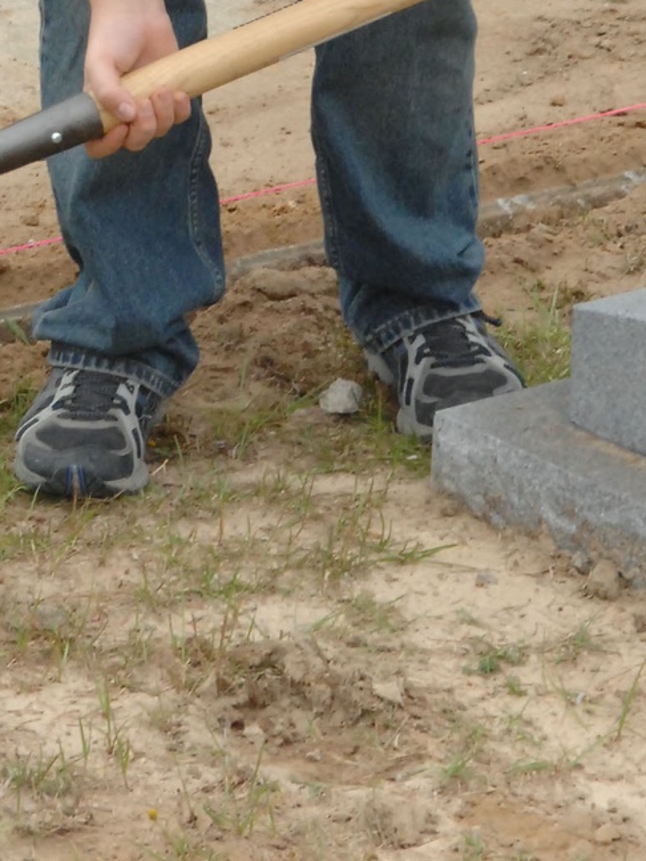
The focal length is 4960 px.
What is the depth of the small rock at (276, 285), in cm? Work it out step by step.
Endpoints: (250, 284), (309, 286)
True span ≈ 7.8 cm
Apparent span = √((309 - 250)² + (286 - 284)²) = 59 px
Depth = focal length × true span / apparent span = 4960 × 7.8 / 59 = 655.7 cm
